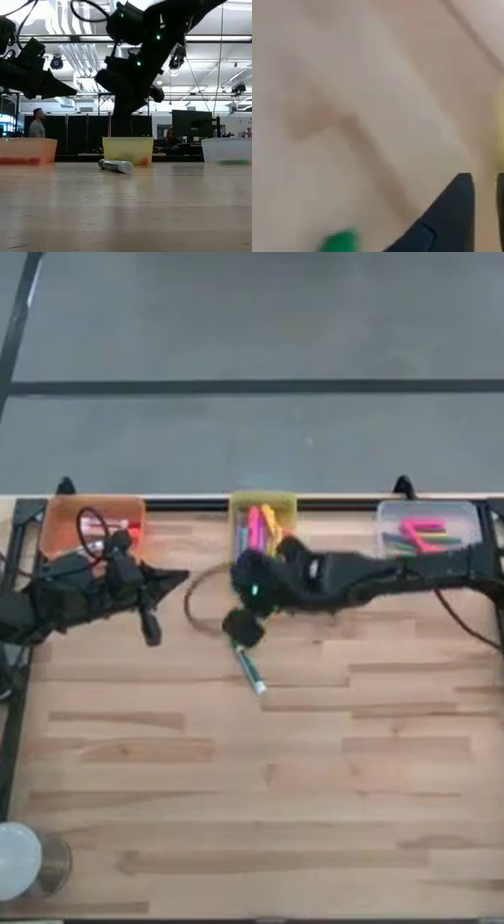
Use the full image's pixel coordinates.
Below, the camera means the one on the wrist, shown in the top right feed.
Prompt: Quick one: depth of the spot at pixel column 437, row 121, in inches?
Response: 8.5 in

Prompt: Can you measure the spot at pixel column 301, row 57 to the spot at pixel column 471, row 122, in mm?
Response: 111 mm

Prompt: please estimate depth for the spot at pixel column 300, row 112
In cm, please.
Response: 22.7 cm

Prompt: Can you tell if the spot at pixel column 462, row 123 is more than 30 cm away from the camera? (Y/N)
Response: N

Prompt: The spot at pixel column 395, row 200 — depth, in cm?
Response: 20.3 cm

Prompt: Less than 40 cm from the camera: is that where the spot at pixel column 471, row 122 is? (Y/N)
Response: Y

